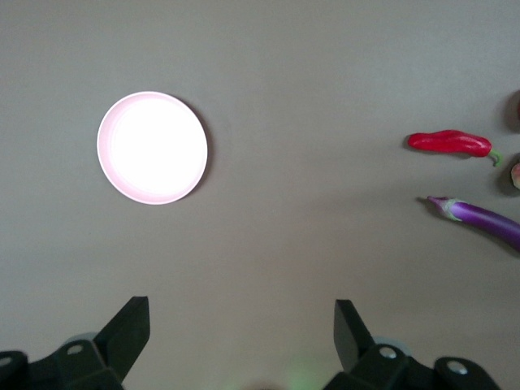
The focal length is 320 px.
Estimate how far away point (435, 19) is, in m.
0.524
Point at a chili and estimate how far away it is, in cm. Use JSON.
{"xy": [449, 143], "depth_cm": 53.4}
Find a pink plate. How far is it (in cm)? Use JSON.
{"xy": [152, 147], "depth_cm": 57.1}
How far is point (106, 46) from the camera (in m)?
0.544
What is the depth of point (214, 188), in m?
0.591
